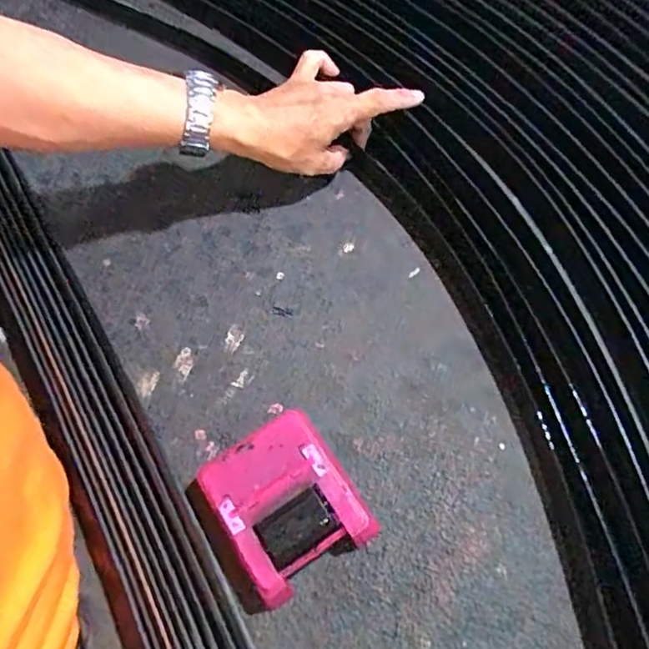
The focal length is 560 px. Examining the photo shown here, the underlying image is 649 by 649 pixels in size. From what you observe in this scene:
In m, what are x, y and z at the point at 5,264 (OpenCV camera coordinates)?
(-0.302, -0.056, 0.530)

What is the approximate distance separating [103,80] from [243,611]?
1.301 feet

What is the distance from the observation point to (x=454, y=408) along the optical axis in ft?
1.539

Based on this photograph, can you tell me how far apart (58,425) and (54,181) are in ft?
0.844

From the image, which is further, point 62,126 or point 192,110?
point 192,110

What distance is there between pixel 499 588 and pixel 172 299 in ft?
1.186

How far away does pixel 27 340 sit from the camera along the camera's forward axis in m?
0.507

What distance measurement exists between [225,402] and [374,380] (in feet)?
0.425

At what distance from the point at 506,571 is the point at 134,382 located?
33.5 cm

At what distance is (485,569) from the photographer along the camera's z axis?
1.352ft

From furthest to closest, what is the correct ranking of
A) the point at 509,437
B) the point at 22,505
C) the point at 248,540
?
the point at 509,437
the point at 248,540
the point at 22,505

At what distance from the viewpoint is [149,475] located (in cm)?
45.7

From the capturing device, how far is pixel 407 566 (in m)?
0.415

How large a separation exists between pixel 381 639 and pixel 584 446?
212mm

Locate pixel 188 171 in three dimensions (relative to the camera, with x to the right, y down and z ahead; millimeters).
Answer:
(-140, -157, 576)

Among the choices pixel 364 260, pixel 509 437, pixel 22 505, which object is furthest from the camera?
pixel 364 260

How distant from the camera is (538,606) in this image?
400 mm

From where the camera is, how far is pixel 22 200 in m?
0.555

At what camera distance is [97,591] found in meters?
0.420

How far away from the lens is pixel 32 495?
377mm

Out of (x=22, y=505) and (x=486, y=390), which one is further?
(x=486, y=390)

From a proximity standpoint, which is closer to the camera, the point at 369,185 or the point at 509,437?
the point at 509,437

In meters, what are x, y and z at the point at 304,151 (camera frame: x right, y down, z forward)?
(-0.017, -0.154, 0.499)
